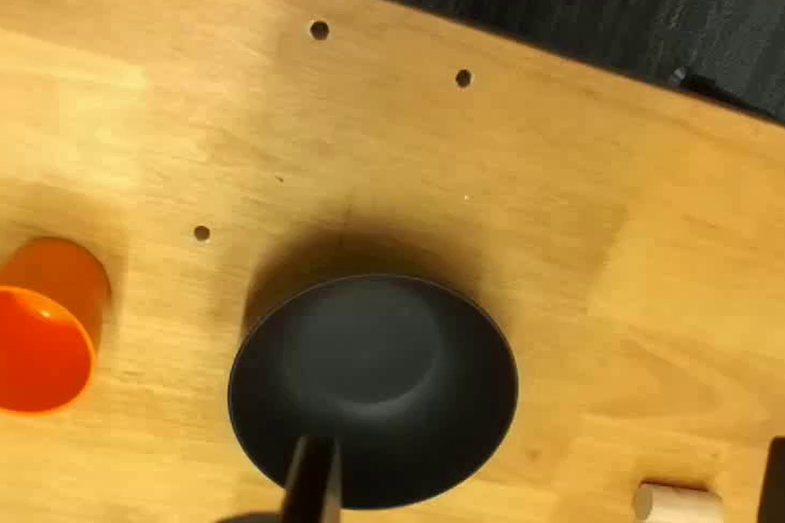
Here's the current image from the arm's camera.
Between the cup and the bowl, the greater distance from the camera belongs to the bowl.
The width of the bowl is 17.0 cm.
